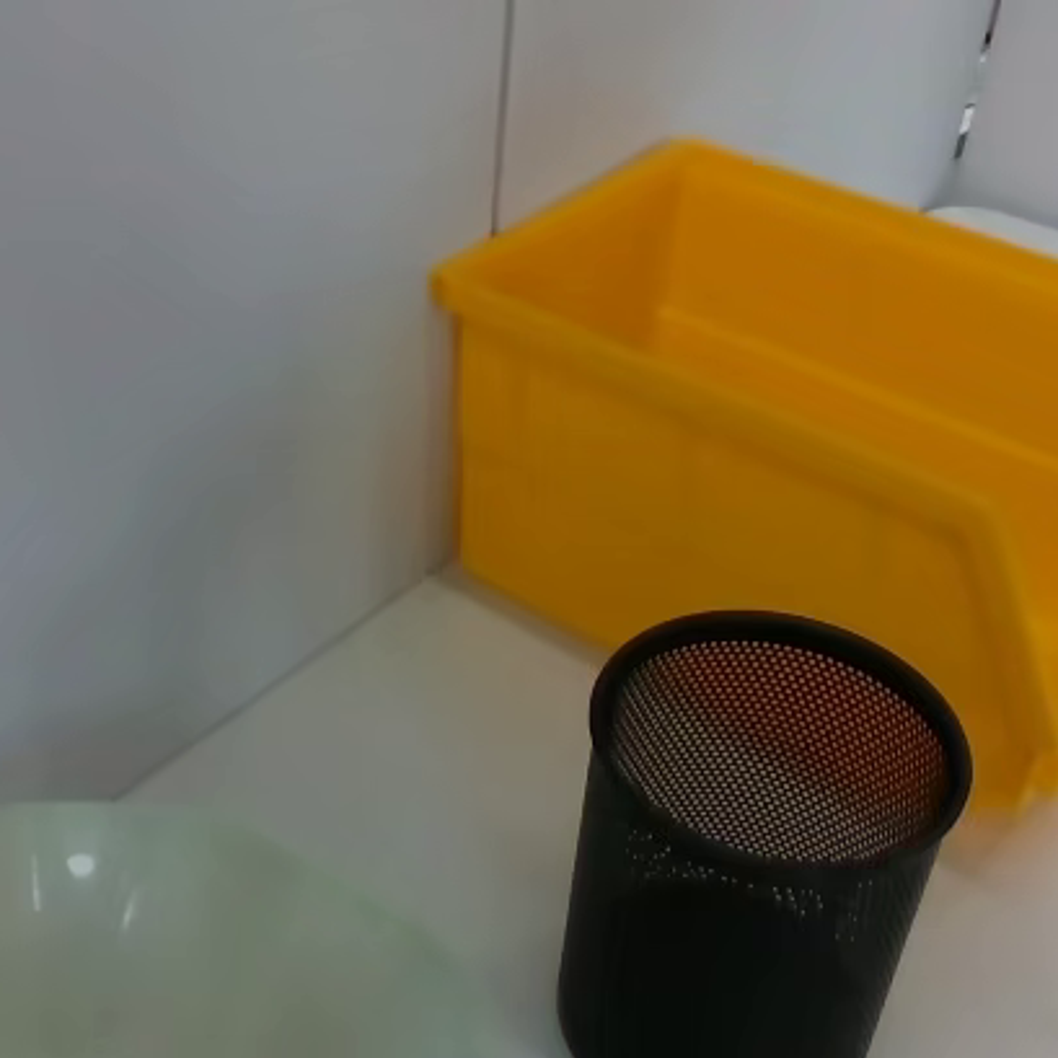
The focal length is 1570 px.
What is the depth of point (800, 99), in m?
0.648
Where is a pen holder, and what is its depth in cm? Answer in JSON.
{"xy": [764, 867], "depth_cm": 32.1}
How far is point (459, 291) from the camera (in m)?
0.473
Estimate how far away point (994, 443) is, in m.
0.523
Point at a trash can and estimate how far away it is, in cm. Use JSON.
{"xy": [733, 441], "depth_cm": 43.6}
